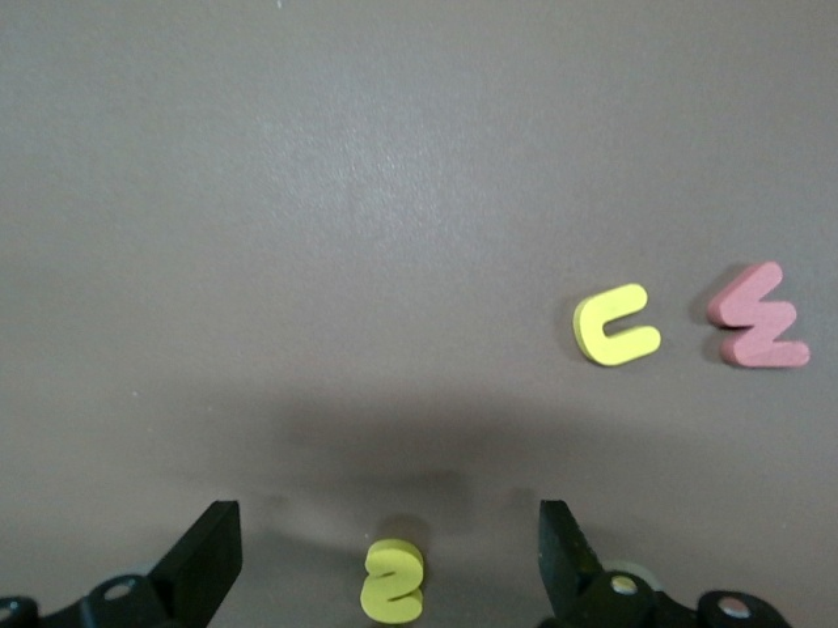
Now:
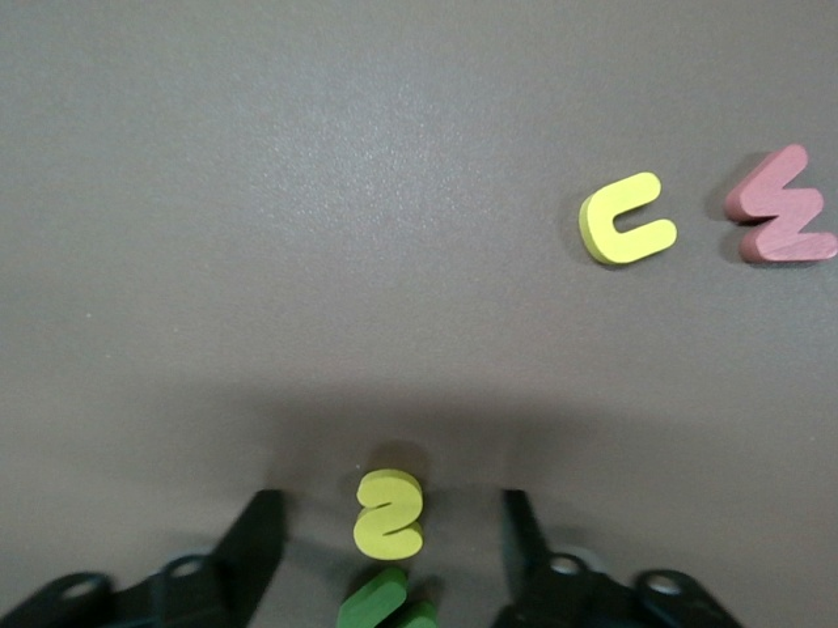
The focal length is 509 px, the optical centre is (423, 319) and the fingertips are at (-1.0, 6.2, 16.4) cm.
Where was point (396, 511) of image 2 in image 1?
[399, 580]
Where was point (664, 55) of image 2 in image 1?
[654, 175]
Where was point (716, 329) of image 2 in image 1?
[697, 422]
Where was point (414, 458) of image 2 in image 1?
[416, 529]
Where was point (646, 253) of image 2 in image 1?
[632, 356]
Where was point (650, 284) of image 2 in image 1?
[636, 381]
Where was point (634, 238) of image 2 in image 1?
[622, 343]
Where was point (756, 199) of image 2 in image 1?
[734, 310]
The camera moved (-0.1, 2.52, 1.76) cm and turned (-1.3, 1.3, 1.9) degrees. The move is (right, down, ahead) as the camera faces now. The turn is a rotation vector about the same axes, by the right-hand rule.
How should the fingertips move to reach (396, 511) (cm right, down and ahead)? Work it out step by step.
In image 1: (399, 580)
Lens distortion: small
Corrected for the turn = (399, 580) rotated by (1.3, -1.3, -1.9) degrees = (396, 567)
Parallax in y = 567 - 511 = 56 px
Pixels from centre = 567 - 319 = 248 px
Depth = (focal length * move down - pixels from centre * move ahead) / parallax = (509 * 2.52 - 248 * 1.76) / 56 = (1282.68 - 436.48) / 56 = 846.2 / 56 = 15.1 cm
Right of the camera = (x - centre x) * depth / focal length = (396 - 423) * 15.1 / 509 = -0.8 cm
Down from the camera = (y - centre y) * depth / focal length = (511 - 319) * 15.1 / 509 = 5.7 cm
Offset = (right, down, depth) - fingertips = (-0.8, 5.7, 15.1) - (-1.0, 6.2, 16.4) = (0.2, -0.5, -1.3) cm
Between the fingers? yes
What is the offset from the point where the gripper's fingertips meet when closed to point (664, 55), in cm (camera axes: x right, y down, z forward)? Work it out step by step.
In image 1: (654, 175)
Lens distortion: small
Corrected for the turn = (654, 175) rotated by (1.3, -1.3, -1.9) degrees = (637, 157)
Parallax in y = 157 - 55 = 102 px
Pixels from centre = 157 - 319 = -162 px
Depth = (focal length * move down - pixels from centre * move ahead) / parallax = (509 * 2.52 - (-162) * 1.76) / 102 = (1282.68 - (-285.12)) / 102 = 1567.8 / 102 = 15.4 cm
Right of the camera = (x - centre x) * depth / focal length = (664 - 423) * 15.4 / 509 = 7.3 cm
Down from the camera = (y - centre y) * depth / focal length = (55 - 319) * 15.4 / 509 = -8.0 cm
Offset = (right, down, depth) - fingertips = (7.3, -8.0, 15.4) - (-1.0, 6.2, 16.4) = (8.3, -14.2, -1.0) cm
Between the fingers? no
